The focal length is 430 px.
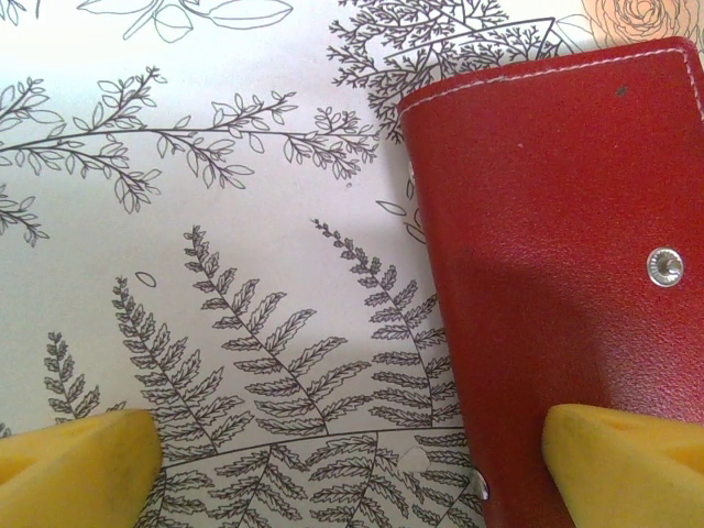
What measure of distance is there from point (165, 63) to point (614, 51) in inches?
4.20

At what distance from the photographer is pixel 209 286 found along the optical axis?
0.099m

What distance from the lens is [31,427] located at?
3.58 inches

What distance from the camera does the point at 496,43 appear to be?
0.114 m

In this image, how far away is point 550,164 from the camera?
3.71 inches

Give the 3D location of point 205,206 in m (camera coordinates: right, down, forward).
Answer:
(-0.035, -0.014, 0.100)

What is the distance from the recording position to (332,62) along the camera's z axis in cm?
10.8

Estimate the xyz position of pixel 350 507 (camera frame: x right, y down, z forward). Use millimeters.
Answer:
(-1, 56, 97)

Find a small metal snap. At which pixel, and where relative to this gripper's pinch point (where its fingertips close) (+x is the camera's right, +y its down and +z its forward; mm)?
(664, 266), offset (67, -34, 0)

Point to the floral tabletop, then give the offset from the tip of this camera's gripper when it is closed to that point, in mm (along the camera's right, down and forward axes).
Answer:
(220,165), offset (-34, -58, 8)

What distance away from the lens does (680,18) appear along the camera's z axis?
123 millimetres

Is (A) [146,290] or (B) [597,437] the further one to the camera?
(A) [146,290]

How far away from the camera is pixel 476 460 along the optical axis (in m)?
0.096

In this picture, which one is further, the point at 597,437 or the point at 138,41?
the point at 138,41

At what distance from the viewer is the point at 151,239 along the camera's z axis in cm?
9.8

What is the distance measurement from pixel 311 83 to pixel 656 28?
0.329ft

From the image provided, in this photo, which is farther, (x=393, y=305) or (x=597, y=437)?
(x=393, y=305)

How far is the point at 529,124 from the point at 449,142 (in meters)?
0.019

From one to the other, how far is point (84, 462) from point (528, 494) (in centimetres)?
8.5
